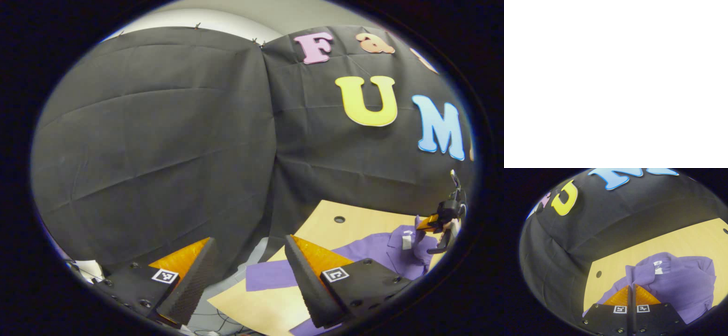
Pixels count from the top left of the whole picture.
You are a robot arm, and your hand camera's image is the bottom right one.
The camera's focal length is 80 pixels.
Depth check: is the table at 667,242 in front of the garment at 679,284 from the camera's point of view? Answer in JSON.
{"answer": false}
Depth check: is the surface at 605,253 in front of the surface at 621,236 from the camera's point of view? Answer in JSON.
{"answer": false}
Depth check: is the surface at 610,232 in front of the surface at 623,278 from the camera's point of view? Answer in JSON.
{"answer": false}
